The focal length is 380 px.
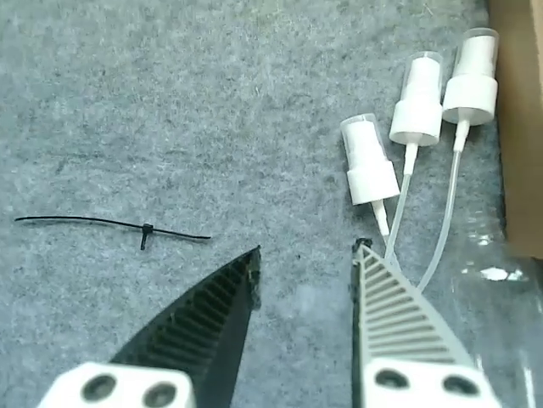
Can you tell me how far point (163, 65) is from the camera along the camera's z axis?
0.211 meters

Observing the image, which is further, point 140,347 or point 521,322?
point 521,322

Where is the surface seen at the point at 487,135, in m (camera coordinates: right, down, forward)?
(0.108, -0.034, 0.192)

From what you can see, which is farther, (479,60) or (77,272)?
(77,272)

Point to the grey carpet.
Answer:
[169,103]

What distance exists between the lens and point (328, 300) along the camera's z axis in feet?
0.645

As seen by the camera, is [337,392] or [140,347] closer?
[140,347]

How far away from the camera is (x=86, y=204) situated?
0.695 feet

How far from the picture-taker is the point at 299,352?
0.649ft

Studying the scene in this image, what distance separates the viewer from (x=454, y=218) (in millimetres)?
191

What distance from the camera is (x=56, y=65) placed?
0.714 feet

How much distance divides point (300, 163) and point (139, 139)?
0.089 metres

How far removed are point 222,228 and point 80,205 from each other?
0.081 m

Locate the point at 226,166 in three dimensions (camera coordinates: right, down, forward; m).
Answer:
(-0.023, -0.020, 0.204)

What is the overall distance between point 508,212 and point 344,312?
0.093m

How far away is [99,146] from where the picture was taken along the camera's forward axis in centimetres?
21.2

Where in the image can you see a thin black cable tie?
(144, 229)

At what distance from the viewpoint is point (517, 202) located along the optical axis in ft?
0.584
